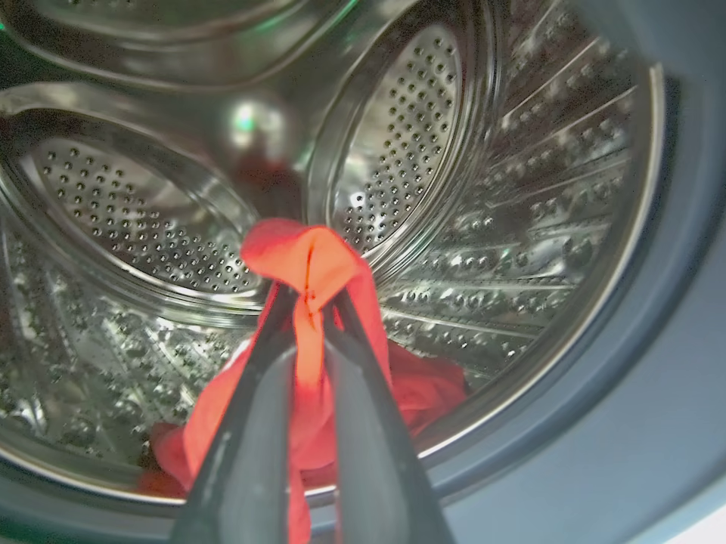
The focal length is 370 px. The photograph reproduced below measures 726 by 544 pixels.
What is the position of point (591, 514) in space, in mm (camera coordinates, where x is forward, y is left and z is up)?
(197, -113, -121)

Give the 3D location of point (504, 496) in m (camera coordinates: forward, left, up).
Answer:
(0.229, -0.082, -0.131)

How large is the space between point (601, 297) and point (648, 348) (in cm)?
4.0

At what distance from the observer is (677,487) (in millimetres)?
173

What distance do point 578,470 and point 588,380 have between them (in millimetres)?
48

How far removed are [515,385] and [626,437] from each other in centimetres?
7.4

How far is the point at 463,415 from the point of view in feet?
0.917

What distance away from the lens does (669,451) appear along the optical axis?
7.05 inches

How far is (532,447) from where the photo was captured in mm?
235

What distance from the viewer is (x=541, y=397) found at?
248 mm

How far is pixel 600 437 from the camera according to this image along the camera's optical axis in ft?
0.686

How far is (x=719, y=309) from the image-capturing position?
0.161 meters

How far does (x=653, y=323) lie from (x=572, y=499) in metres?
0.100

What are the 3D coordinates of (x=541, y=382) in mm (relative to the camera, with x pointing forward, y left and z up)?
(252, -112, -70)

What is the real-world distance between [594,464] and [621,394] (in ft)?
0.127

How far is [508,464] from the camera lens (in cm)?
23.8

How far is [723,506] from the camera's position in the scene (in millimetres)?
165

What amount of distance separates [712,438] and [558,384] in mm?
82
